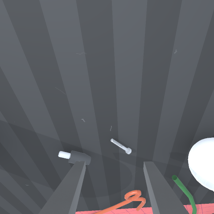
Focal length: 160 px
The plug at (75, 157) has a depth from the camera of 0.151 meters.
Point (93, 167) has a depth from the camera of 0.179 meters.
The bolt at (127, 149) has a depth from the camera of 0.152 meters.
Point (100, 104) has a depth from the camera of 0.122 meters.
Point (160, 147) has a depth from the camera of 0.157 meters.
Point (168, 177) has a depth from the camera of 0.195 meters.
